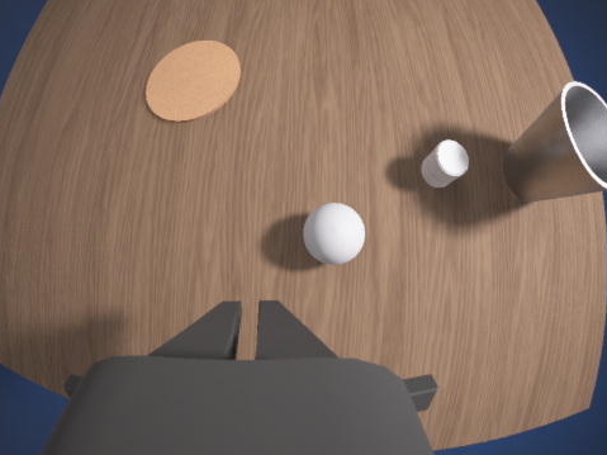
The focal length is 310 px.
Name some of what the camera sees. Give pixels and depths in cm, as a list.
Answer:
- ball (333, 233): 17.7 cm
- cup (556, 155): 14.5 cm
- coaster (193, 81): 23.4 cm
- cylinder (445, 164): 18.8 cm

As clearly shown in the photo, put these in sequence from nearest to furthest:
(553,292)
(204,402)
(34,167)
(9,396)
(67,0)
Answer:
(204,402) → (553,292) → (34,167) → (67,0) → (9,396)

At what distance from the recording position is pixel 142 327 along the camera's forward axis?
0.209 meters

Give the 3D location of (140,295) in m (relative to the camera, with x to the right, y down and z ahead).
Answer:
(-0.128, 0.055, 0.213)

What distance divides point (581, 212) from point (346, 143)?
0.246 metres

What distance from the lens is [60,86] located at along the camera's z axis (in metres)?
0.248

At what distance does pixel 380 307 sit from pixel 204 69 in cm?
24.4

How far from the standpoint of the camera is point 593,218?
0.212 metres

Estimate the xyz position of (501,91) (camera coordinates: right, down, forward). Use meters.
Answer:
(0.192, -0.128, 0.231)

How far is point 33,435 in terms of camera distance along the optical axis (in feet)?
2.560

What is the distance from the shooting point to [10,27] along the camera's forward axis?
116.7 cm

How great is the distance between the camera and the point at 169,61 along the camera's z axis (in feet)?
0.783

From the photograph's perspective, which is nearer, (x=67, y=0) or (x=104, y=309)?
(x=104, y=309)

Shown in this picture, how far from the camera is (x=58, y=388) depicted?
0.200 metres

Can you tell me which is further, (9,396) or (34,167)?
(9,396)

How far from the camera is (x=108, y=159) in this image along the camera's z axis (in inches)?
9.08

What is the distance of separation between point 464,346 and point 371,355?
2.96 inches

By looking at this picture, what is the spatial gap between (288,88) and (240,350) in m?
0.209
